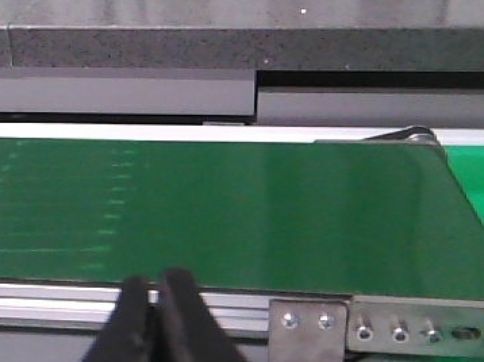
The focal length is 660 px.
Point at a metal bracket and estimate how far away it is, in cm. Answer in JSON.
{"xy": [310, 353], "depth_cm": 29.5}
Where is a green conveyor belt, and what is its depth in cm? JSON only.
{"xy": [129, 200], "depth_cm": 36.7}
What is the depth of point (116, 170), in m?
0.397
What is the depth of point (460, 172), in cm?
47.9
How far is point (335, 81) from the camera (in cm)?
58.8
